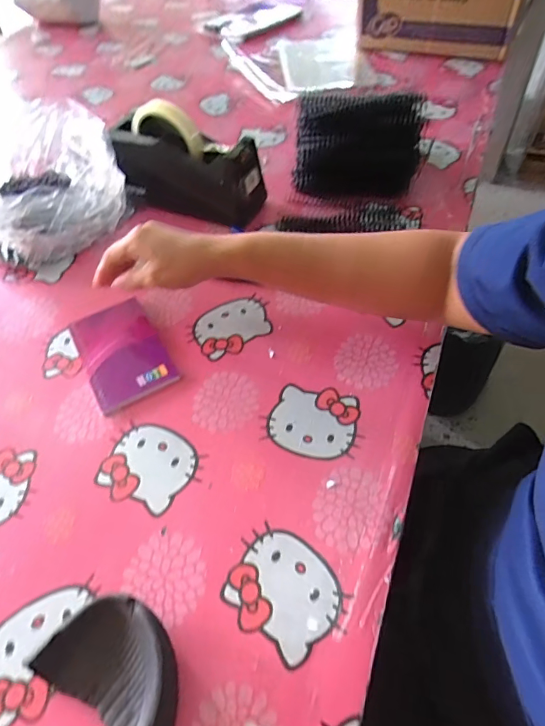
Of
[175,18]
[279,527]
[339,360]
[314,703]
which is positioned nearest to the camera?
[314,703]

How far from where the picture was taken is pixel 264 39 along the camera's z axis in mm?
955

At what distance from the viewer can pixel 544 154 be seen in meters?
1.88

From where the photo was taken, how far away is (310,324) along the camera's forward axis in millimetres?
488

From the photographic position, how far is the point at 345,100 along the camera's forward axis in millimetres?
561

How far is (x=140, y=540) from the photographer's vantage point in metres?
0.35

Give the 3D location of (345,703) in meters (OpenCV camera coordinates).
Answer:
(0.047, 0.218, 0.287)

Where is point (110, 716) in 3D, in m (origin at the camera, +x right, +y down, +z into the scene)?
(-0.101, 0.220, 0.279)

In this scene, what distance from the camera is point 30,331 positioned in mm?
498

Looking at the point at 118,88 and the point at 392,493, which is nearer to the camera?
the point at 392,493

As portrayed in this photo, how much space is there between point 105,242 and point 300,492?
0.40 meters

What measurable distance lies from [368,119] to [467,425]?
1014mm

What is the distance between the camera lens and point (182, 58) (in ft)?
3.17

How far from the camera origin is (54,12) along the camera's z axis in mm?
1114

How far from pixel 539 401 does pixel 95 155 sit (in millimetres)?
1255

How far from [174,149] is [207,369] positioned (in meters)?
0.30

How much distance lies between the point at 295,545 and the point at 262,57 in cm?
94.1

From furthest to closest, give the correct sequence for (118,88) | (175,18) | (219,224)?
(175,18), (118,88), (219,224)

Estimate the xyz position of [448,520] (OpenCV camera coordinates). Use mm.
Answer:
(165, 148, 420)

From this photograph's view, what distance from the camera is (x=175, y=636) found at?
1.027 ft

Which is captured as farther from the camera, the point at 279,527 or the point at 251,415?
the point at 251,415

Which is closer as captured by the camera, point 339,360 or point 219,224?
point 339,360

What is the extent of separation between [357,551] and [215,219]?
0.43 metres
